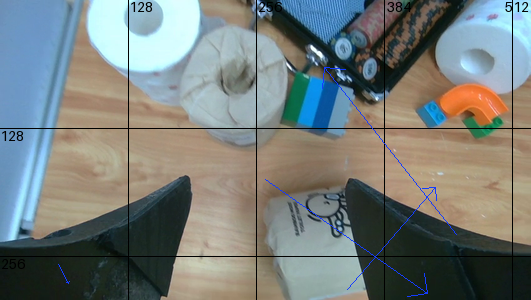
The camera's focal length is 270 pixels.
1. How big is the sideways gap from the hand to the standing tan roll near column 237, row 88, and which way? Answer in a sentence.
Taken left-right from the claw, the standing tan roll near column 237, row 88 is located 33 mm left.
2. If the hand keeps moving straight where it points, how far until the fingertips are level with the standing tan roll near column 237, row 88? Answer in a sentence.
For the fingertips to be even with the standing tan roll near column 237, row 88, the arm must advance 143 mm.
